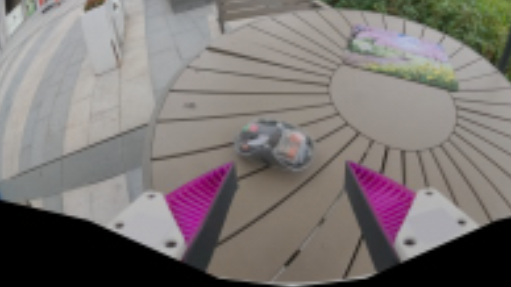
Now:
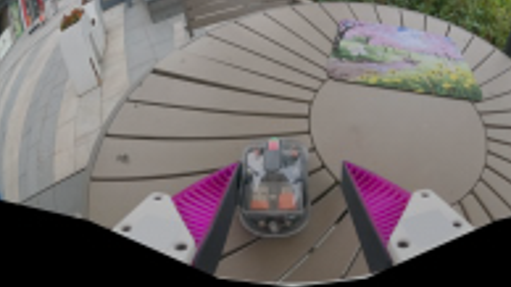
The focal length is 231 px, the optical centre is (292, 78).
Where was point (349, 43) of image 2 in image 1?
[359, 41]
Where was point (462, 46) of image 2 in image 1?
[451, 52]
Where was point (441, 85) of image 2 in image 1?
[425, 77]
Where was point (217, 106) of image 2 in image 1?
[264, 75]
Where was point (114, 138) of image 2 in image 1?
[178, 92]
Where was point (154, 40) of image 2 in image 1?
[174, 30]
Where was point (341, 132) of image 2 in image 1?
[349, 96]
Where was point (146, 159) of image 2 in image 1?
[210, 105]
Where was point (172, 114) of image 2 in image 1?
[229, 78]
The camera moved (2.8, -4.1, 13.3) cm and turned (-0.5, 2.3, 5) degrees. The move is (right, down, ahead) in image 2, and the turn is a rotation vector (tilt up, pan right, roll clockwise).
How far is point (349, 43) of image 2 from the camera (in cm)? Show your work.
Match in image 1: (359, 41)
Lens distortion: small
Corrected for the turn = (359, 41) rotated by (0.5, -2.3, -5) degrees = (346, 34)
Parallax in y = 34 - 43 = -9 px, too small to triangulate
Depth ~ 40.4 cm
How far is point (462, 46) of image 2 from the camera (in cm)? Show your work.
Match in image 1: (451, 52)
Lens distortion: too large to triangulate
Depth ~ 41.4 cm
